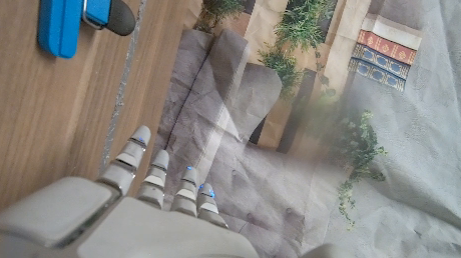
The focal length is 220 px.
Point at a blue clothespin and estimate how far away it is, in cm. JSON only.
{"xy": [75, 1], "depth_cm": 13.6}
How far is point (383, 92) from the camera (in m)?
0.527
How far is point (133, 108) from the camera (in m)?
0.327
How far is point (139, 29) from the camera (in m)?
0.281
